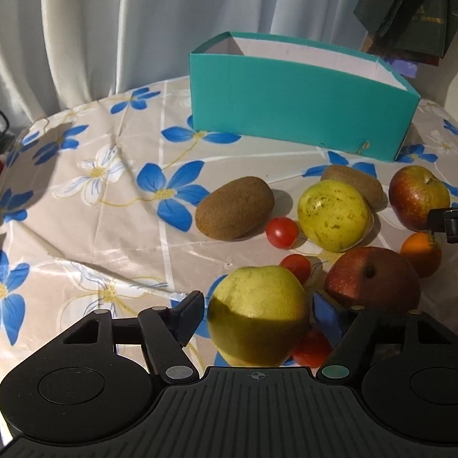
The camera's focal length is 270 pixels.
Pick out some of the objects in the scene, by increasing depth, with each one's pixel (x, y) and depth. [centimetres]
- yellow green fruit: [256, 316]; 12.1 cm
- red apple: [382, 278]; 15.5 cm
- yellow green fruit: [333, 214]; 18.8 cm
- red cherry tomato: [298, 264]; 19.6 cm
- small orange fruit: [422, 249]; 19.6 cm
- brown kiwi: [240, 205]; 20.7 cm
- red cherry tomato: [282, 232]; 21.3 cm
- red apple: [414, 191]; 21.8 cm
- brown kiwi: [370, 188]; 23.6 cm
- teal cardboard box: [307, 91]; 27.3 cm

